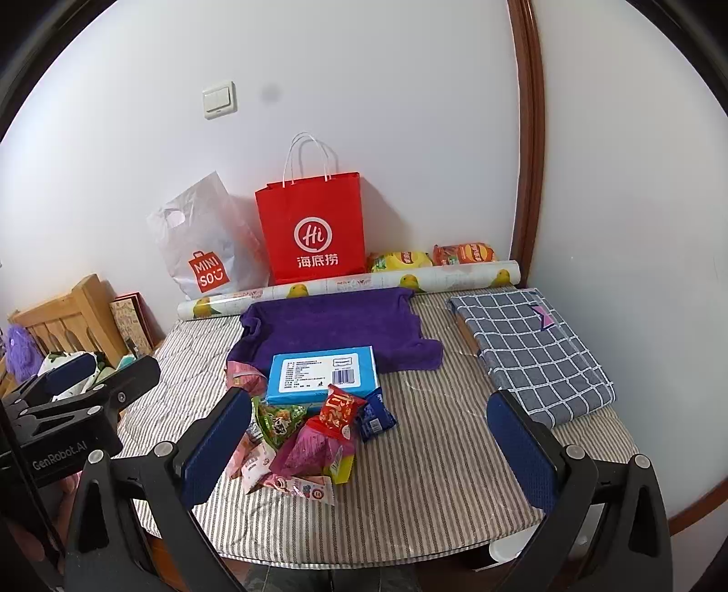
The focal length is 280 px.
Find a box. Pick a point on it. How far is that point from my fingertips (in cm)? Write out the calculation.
Where the fingertips would meet: at (371, 386), depth ~ 12.9 cm
Box: at (299, 377), depth ~ 37.9 cm
Ahead = object depth - fingertip depth = 37.9 - 12.9 = 25.0 cm
Right of the fingertips ~ -9.9 cm
Down from the fingertips ~ 5.9 cm
Straight-line distance = sqrt(ahead**2 + right**2 + down**2) = sqrt(25.0**2 + (-9.9)**2 + 5.9**2) = 27.5 cm
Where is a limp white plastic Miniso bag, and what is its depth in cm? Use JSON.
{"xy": [208, 245], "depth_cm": 54.3}
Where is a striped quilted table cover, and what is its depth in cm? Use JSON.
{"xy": [433, 488], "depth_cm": 28.8}
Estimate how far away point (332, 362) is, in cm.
40.3
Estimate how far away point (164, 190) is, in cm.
57.4
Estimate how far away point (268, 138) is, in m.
0.555
